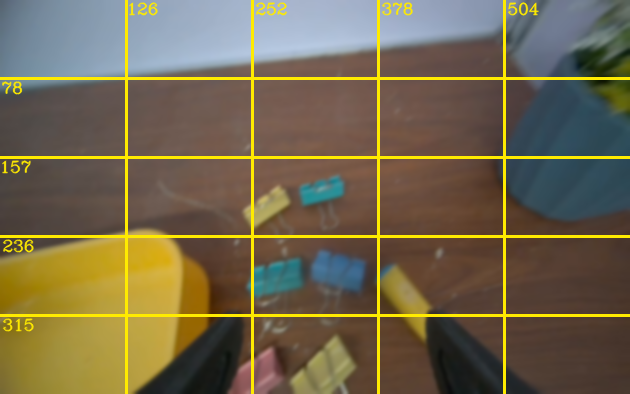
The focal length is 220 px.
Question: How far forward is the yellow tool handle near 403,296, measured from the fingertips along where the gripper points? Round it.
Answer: Estimated 3 inches.

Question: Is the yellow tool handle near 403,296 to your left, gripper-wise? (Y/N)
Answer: N

